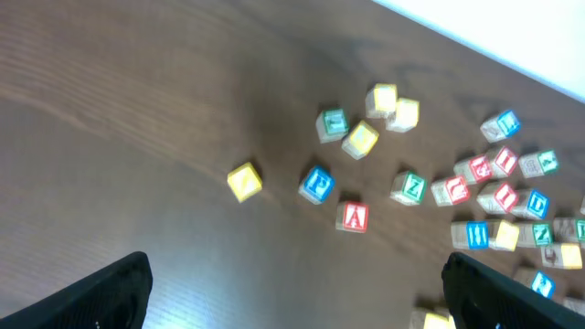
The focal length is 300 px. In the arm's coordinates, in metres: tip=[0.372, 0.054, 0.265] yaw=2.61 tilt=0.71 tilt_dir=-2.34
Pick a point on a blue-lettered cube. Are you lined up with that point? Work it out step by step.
Blue-lettered cube: at (317, 184)
Spot straight below the gripper: (247, 242)
Offset right in the image ≈ 0.078 m
Offset up in the image ≈ 0.069 m
Image right, in the arm's axes = (cos(yaw), sin(yaw)) = (cos(2.61), sin(2.61)) = (-0.862, 0.507)
Image up, in the arm's axes = (-sin(yaw), cos(yaw)) = (-0.507, -0.862)
Move = offset right × image right + offset up × image up = 0.078 × (-0.862, 0.507) + 0.069 × (-0.507, -0.862) = (-0.102, -0.020) m
Target = tip + move = (0.372, 0.054) + (-0.102, -0.020) = (0.270, 0.034) m
Length of the move = √((-0.102)² + (-0.020)²) = 0.104 m
Lined up (within 0.02 m)? 0.104 ≥ 0.02, so no
